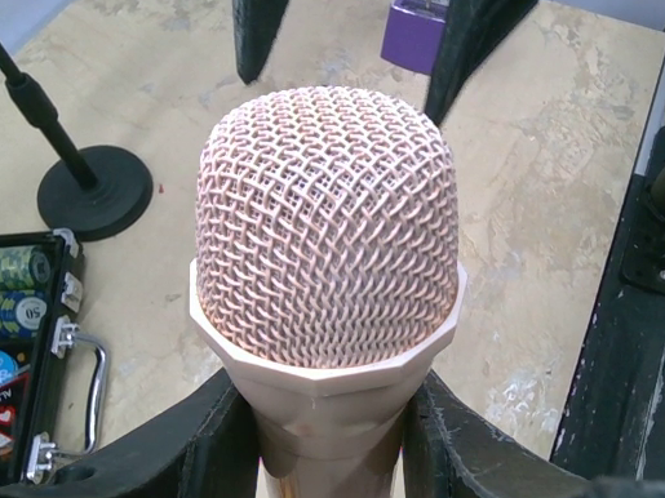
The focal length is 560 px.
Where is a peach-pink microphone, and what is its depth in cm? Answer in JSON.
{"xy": [328, 272], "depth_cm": 8.1}
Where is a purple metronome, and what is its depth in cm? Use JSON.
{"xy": [416, 14], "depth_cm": 58.2}
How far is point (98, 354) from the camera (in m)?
0.463
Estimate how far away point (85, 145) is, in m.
0.584
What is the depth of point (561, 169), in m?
0.567
